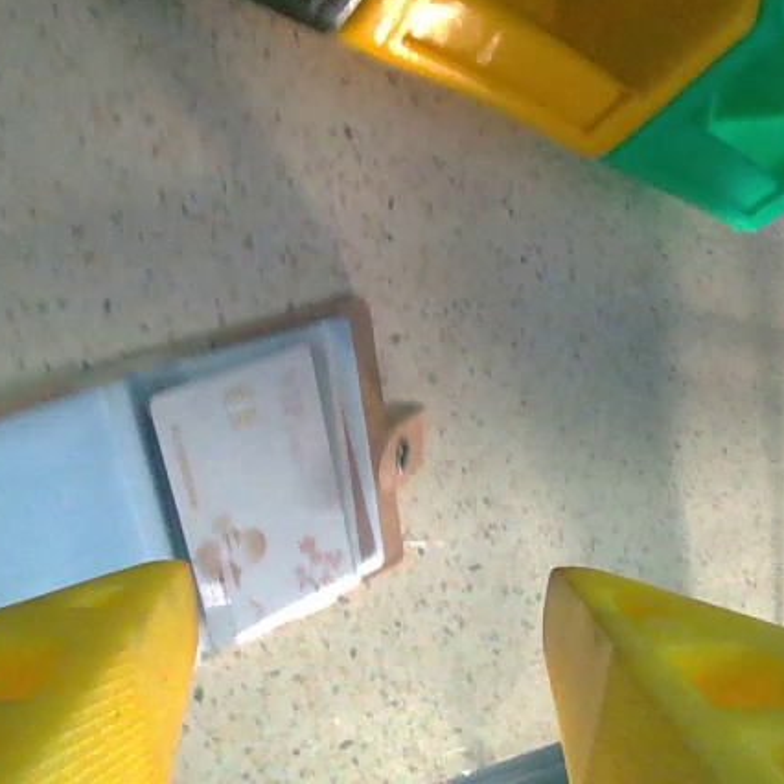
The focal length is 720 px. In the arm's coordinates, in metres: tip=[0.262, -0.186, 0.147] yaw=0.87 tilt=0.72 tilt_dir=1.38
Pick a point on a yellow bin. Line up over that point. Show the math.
Yellow bin: pixel (569, 11)
Going straight down, the gripper lands at: (85, 411)
Offset right in the image: about 0.183 m
Offset up in the image: about 0.134 m
Image right, in the arm's axes = (cos(yaw), sin(yaw)) = (cos(0.87), sin(0.87)) = (0.645, 0.764)
Image up, in the arm's axes = (-sin(yaw), cos(yaw)) = (-0.764, 0.645)
Move = offset right * image right + offset up * image up = 0.183 * (0.645, 0.764) + 0.134 * (-0.764, 0.645) = (0.016, 0.226) m
New position = tip + move = (0.262, -0.186) + (0.016, 0.226) = (0.278, 0.040) m
Length of the move = sqrt(0.016^2 + 0.226^2) = 0.227 m
Lined up before the move (within 0.02 m)? 0.227 >= 0.02, so no
